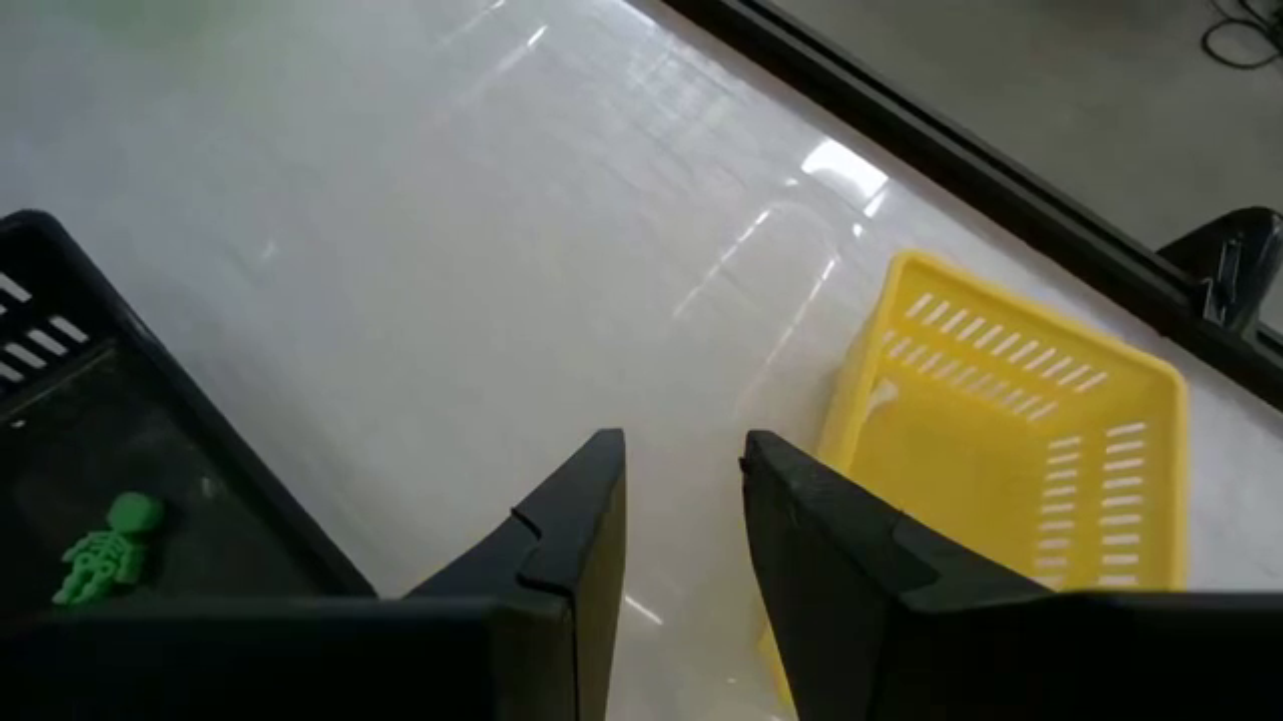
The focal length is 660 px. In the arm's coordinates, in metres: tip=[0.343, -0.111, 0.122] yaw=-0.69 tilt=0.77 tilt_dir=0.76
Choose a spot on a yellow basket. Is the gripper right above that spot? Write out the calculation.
Yellow basket: pixel (1003, 441)
Spot straight below the gripper: (626, 552)
Offset right in the image ≈ 0.155 m
Offset up in the image ≈ 0.045 m
Image right, in the arm's axes = (cos(yaw), sin(yaw)) = (cos(-0.69), sin(-0.69)) = (0.771, -0.637)
Image up, in the arm's axes = (-sin(yaw), cos(yaw)) = (0.637, 0.771)
Move = offset right × image right + offset up × image up = 0.155 × (0.771, -0.637) + 0.045 × (0.637, 0.771) = (0.148, -0.064) m
New position = tip + move = (0.343, -0.111) + (0.148, -0.064) = (0.491, -0.175) m
Length of the move = √(0.148² + (-0.064)²) = 0.161 m
Lined up (within 0.02 m)? 0.161 ≥ 0.02, so no
